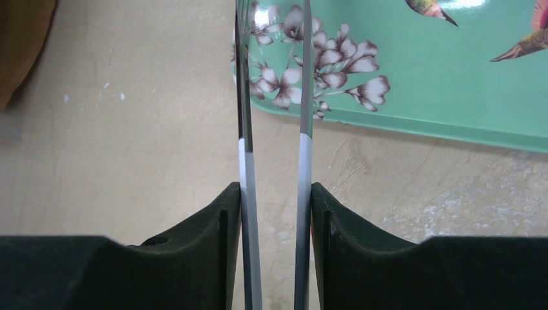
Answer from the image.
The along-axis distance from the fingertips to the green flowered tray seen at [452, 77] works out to 108 mm.
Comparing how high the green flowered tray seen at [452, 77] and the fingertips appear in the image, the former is higher.
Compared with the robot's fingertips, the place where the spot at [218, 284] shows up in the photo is lower.
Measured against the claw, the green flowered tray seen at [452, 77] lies right.
